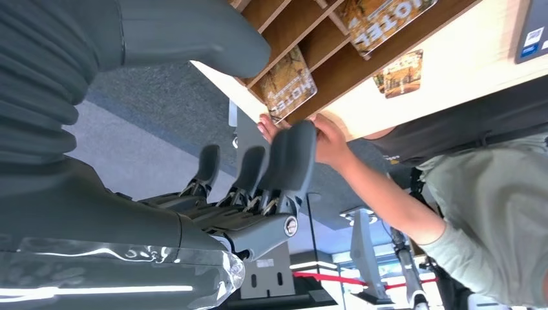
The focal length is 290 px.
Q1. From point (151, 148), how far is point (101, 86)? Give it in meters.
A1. My estimate is 0.56 m.

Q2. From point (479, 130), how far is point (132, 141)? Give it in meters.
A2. My estimate is 1.76 m.

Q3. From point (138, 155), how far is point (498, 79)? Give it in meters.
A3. My estimate is 1.93 m.

